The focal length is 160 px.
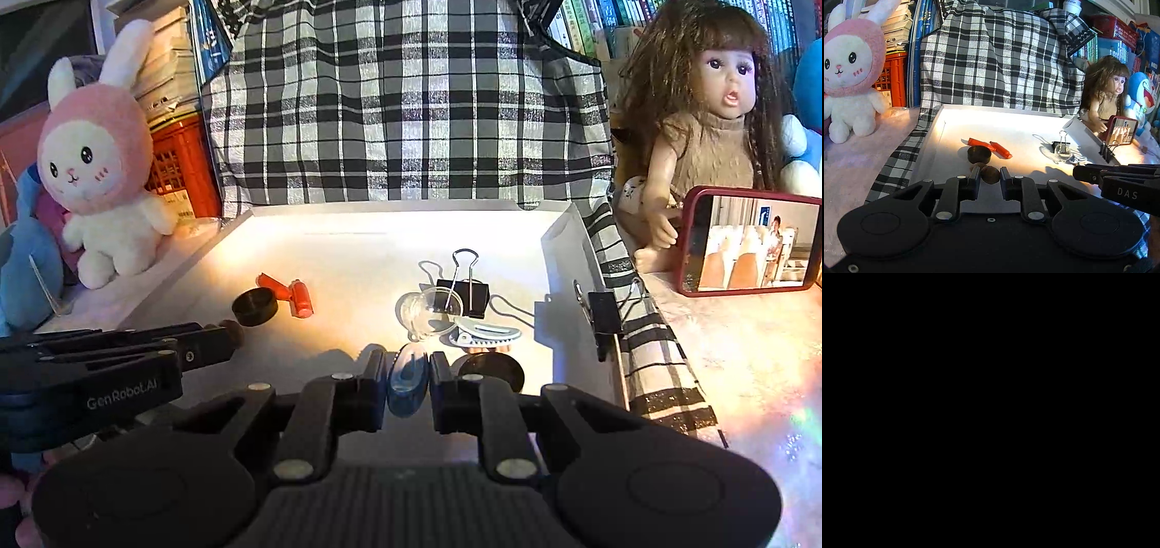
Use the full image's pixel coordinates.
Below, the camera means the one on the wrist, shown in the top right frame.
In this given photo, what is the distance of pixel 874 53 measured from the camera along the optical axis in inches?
7.28

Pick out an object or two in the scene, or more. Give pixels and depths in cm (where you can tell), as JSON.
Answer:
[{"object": "white tray", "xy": [1002, 126], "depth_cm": 30.5}, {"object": "dark round cap", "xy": [979, 154], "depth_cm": 21.8}, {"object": "plush rabbit", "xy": [849, 73]}]

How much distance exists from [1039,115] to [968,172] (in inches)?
8.08

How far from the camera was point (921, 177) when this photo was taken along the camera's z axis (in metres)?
0.150

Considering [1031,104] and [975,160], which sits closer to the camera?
[975,160]

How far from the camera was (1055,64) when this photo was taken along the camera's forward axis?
346 millimetres

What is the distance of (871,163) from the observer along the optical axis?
17.7 cm

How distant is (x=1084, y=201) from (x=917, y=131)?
0.881 ft

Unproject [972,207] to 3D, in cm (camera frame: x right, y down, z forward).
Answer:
(-1.9, 8.0, 15.3)

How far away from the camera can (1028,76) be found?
33.1cm

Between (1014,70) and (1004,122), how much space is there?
0.117 metres

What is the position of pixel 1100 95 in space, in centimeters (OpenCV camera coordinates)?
(30.0, -10.0, 34.2)

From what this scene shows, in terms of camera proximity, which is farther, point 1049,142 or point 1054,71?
point 1054,71

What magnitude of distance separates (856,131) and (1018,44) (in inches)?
15.13

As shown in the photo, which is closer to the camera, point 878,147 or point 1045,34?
point 878,147

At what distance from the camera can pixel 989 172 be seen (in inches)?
5.45

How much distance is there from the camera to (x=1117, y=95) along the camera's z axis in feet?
1.063

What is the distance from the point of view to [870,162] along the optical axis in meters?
0.178
